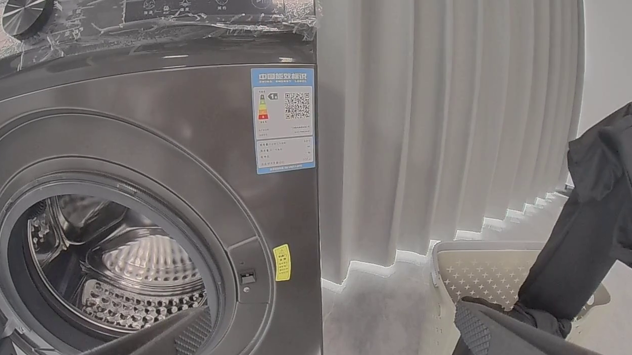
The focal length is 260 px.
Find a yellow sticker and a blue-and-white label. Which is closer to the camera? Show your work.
Yellow sticker: pixel (282, 253), depth ≈ 31.6 cm
Blue-and-white label: pixel (282, 89), depth ≈ 25.6 cm
Comparison: 25.6 < 31.6
Closer: blue-and-white label
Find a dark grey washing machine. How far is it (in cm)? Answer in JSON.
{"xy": [113, 154], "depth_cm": 21.8}
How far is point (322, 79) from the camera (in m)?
0.712
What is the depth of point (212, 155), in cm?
25.1
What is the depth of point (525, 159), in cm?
125.6
